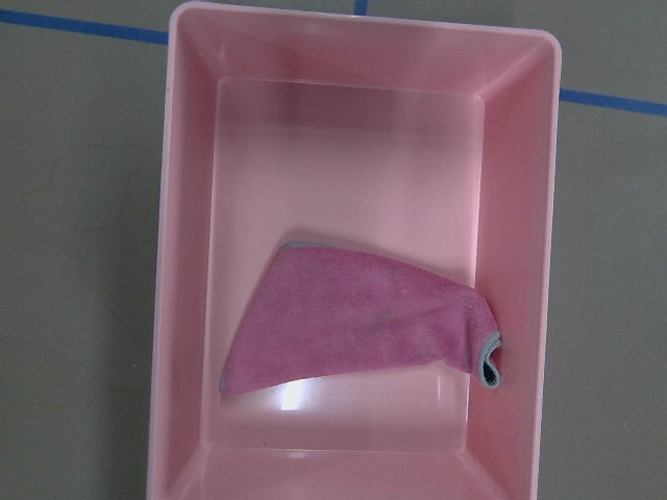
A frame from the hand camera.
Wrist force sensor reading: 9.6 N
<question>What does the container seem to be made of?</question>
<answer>smooth plastic</answer>
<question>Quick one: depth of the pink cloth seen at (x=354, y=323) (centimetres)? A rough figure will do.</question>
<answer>38 cm</answer>
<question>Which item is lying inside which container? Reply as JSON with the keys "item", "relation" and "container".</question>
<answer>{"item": "cloth", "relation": "in", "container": "pink bin"}</answer>
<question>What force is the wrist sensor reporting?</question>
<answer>The wrist sensor is reporting a force of 9.6 N.</answer>
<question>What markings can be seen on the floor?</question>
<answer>blue straight lines</answer>
